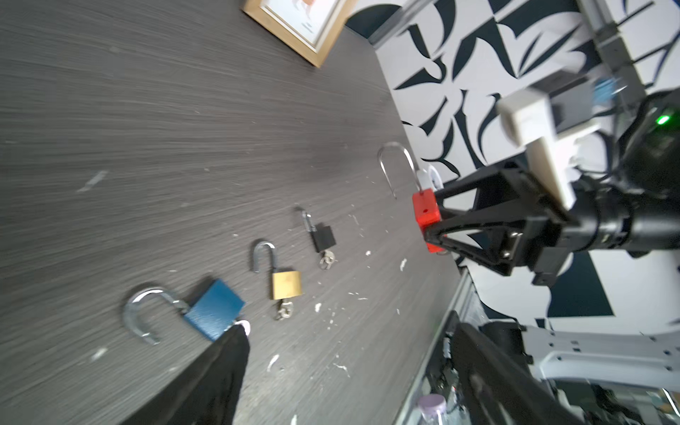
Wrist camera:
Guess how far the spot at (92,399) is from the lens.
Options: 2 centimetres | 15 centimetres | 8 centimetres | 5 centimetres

15 centimetres

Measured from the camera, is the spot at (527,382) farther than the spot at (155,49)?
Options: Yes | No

No

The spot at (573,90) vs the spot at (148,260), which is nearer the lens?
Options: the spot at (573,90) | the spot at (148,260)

the spot at (573,90)

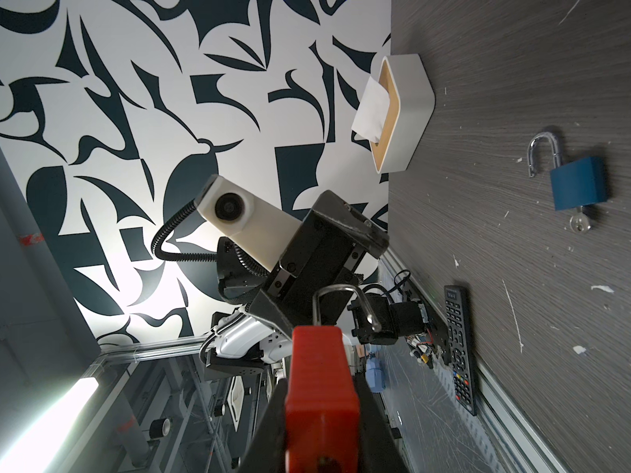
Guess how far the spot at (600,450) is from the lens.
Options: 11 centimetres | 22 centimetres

22 centimetres

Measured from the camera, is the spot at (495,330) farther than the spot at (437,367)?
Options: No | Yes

No

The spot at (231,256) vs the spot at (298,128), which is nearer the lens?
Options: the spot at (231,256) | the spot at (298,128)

the spot at (231,256)

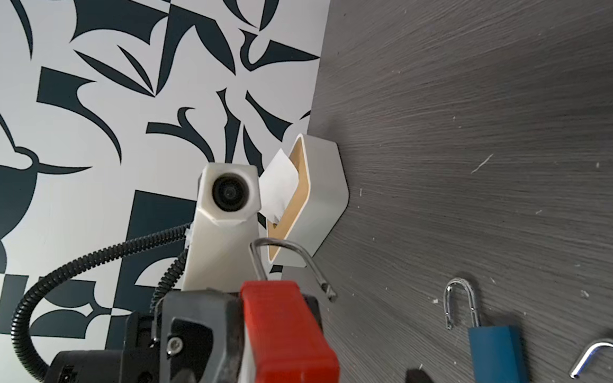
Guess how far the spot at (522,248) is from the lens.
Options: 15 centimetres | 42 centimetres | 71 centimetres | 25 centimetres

25 centimetres

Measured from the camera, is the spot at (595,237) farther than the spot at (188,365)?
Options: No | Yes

Yes

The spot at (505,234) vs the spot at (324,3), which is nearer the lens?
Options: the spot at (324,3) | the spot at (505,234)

the spot at (505,234)

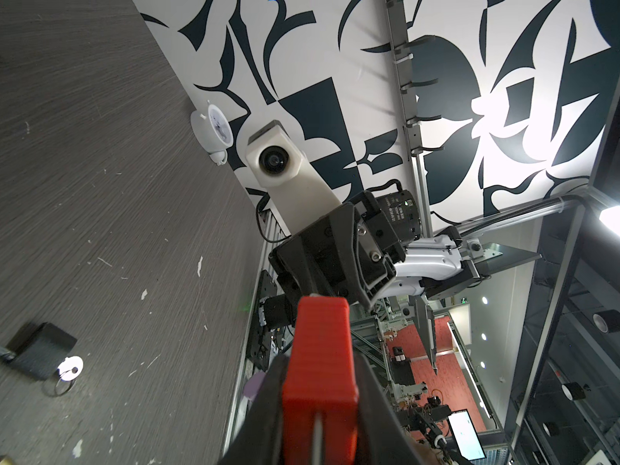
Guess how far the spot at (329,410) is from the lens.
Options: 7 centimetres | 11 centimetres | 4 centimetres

7 centimetres

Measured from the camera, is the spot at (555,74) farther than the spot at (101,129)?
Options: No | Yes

Yes

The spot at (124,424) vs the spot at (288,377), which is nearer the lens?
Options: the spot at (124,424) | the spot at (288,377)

the spot at (288,377)

